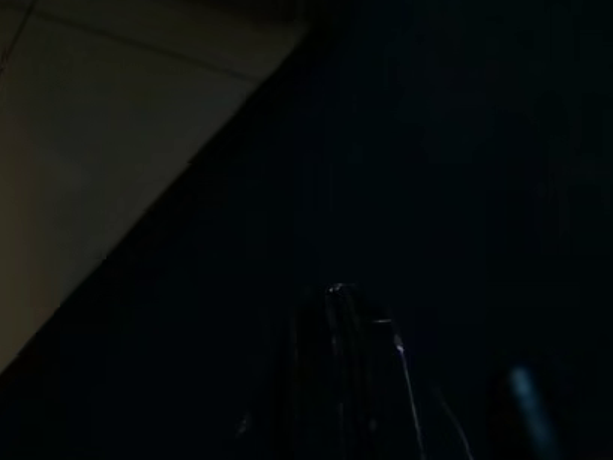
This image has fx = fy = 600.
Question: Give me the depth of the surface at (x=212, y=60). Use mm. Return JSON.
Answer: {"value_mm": 749}

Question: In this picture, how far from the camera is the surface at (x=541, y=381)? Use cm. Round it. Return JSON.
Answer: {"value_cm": 63}

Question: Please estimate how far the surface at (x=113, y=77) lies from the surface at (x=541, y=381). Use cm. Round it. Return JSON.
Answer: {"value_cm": 61}

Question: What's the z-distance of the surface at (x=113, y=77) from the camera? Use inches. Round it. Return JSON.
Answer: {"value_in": 29}

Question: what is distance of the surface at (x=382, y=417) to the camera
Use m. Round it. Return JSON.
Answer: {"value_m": 0.07}

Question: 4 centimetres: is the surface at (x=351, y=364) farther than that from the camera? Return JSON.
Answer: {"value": true}

